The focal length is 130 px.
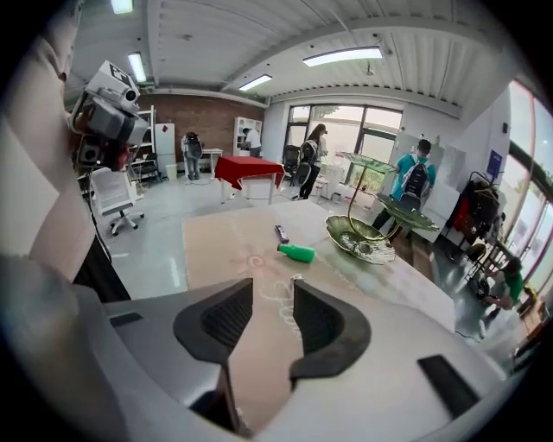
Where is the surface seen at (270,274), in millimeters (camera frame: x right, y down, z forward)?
(-7, 123, 273)

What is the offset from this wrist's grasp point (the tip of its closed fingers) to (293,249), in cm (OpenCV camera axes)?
(5.4, 2.5, 20.4)

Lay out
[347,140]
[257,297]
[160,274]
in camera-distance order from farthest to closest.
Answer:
1. [347,140]
2. [160,274]
3. [257,297]

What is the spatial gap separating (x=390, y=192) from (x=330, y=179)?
53.31 inches

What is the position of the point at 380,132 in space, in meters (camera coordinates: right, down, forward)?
(2.506, -2.011, 2.238)

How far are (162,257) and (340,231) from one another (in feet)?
4.98

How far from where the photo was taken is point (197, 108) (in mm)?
2999

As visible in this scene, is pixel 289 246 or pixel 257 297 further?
pixel 289 246

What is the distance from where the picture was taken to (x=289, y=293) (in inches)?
9.36

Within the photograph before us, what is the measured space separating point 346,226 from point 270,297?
1.238 ft

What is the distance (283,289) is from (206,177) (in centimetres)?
394.8

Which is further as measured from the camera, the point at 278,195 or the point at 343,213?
the point at 278,195

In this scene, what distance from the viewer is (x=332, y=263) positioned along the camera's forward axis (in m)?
0.32

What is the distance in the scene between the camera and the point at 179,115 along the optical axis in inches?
109.48

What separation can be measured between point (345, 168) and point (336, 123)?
1.35m

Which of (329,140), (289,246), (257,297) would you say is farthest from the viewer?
(329,140)

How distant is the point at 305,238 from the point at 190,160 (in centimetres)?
382.3

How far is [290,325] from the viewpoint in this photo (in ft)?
0.60

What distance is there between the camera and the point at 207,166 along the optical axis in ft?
12.97

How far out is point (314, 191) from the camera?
10.884 feet

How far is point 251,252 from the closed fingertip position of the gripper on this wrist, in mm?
222

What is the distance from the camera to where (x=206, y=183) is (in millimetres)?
3012

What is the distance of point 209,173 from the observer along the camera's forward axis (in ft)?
12.34

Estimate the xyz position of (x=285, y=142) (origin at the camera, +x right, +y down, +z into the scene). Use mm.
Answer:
(427, -2779, 4447)

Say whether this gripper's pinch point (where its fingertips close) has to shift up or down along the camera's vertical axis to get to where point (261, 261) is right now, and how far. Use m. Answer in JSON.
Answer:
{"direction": "down", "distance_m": 0.050}

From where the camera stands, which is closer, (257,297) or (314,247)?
(257,297)

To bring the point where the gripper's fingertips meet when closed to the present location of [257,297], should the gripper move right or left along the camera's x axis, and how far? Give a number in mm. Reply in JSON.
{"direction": "left", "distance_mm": 23}
